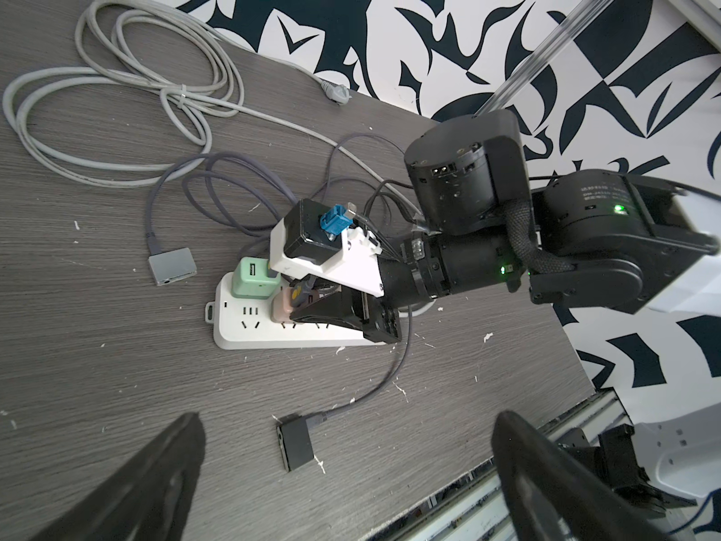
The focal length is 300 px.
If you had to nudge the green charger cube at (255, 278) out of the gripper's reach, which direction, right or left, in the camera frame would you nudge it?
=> left
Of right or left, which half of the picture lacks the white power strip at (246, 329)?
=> right
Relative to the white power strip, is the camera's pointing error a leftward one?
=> no
